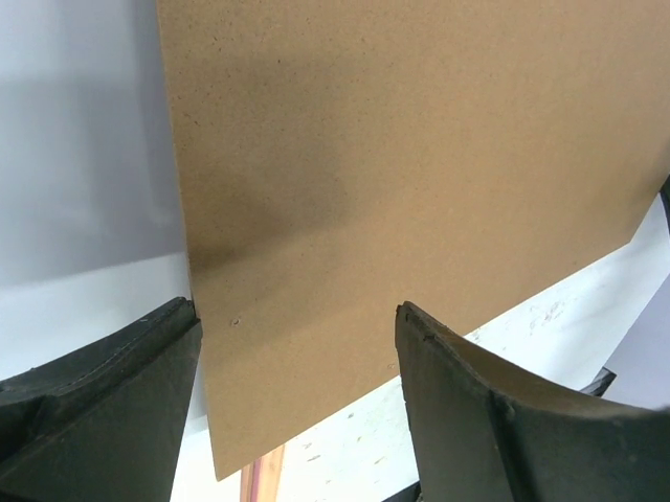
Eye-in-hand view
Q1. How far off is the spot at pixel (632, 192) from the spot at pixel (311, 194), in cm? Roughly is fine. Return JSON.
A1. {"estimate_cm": 31}

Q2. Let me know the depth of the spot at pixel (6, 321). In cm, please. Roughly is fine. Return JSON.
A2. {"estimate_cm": 15}

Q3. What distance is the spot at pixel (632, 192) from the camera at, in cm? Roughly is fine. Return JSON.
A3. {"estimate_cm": 36}

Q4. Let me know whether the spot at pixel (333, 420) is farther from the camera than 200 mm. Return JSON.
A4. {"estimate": true}

